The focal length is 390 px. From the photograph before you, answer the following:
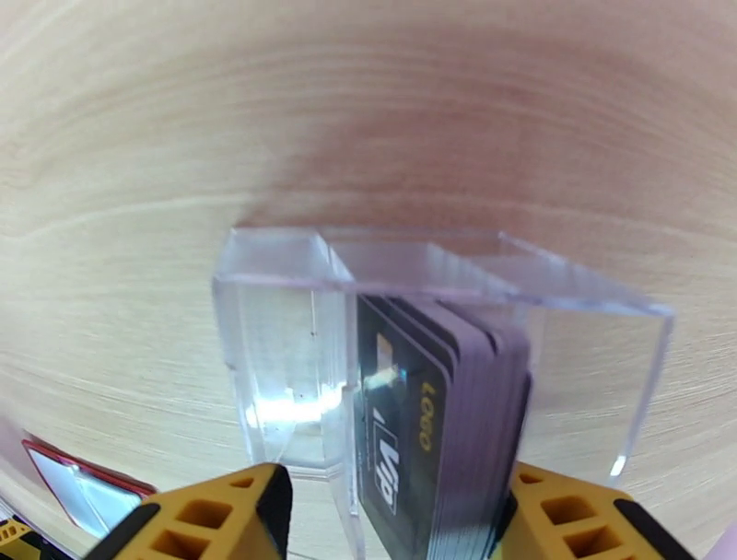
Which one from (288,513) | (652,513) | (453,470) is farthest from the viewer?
(652,513)

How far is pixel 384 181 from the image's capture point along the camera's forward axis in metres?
0.118

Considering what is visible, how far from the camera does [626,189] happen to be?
113mm

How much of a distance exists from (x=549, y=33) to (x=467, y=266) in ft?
0.288

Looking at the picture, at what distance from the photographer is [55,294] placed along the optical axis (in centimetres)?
13.9

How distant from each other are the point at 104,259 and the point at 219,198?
66 mm

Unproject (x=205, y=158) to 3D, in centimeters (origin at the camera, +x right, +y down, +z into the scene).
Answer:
(-6.1, -4.5, 11.8)

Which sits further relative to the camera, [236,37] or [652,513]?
[652,513]

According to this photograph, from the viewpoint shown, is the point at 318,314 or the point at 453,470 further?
the point at 318,314

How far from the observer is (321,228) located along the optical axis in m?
0.124

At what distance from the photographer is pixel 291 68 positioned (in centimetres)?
10.7

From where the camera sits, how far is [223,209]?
12.3cm

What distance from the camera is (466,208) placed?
0.391 ft

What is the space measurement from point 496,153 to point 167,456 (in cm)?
20.2

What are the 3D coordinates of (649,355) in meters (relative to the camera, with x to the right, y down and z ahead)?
(0.113, 0.027, 0.132)

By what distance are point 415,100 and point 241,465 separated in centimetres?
16.7

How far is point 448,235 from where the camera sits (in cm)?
12.2
